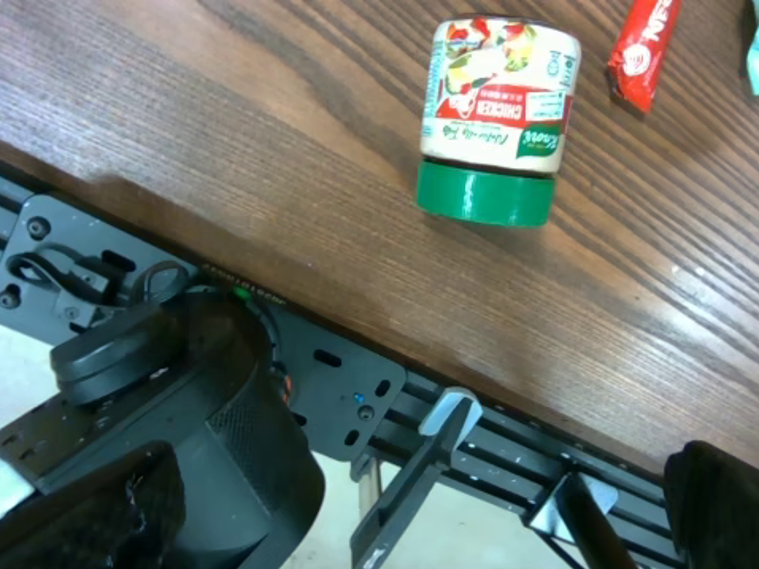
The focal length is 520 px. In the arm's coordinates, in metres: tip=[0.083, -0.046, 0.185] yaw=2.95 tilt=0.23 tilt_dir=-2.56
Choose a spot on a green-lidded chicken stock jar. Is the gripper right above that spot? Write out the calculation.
Green-lidded chicken stock jar: pixel (505, 58)
Where the gripper would land: (370, 242)
Error right in the picture ≈ 0.053 m
Error up in the picture ≈ 0.088 m
Picture right, in the arm's axes = (cos(yaw), sin(yaw)) = (cos(2.95), sin(2.95)) = (-0.982, 0.190)
Picture up, in the arm's axes = (-sin(yaw), cos(yaw)) = (-0.190, -0.982)
Move = error right · picture right + error up · picture up = 0.053 · (-0.982, 0.190) + 0.088 · (-0.190, -0.982) = (-0.069, -0.076) m
New position = tip + move = (0.083, -0.046) + (-0.069, -0.076) = (0.014, -0.122) m
Length of the move = √((-0.069)² + (-0.076)²) = 0.103 m
Lined up (within 0.02 m)? 0.103 ≥ 0.02, so no
